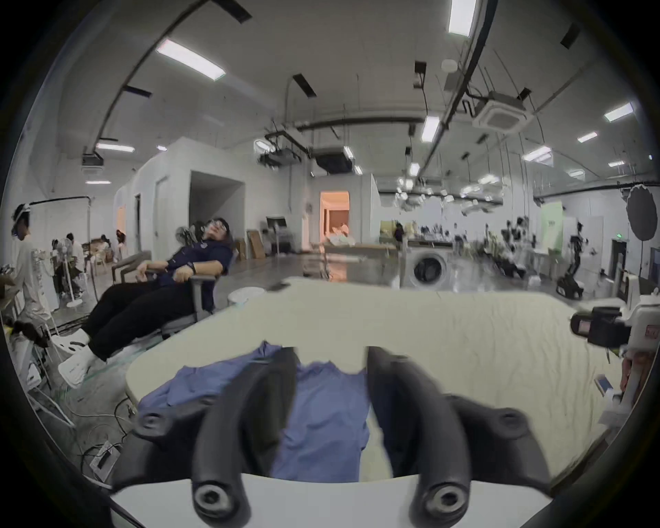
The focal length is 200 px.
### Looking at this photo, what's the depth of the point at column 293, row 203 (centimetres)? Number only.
689.9

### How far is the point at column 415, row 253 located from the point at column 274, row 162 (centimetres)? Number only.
604.1

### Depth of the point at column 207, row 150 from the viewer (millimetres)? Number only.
3639

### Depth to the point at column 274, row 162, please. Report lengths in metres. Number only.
6.113

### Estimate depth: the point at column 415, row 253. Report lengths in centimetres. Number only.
216.1

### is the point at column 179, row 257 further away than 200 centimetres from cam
no

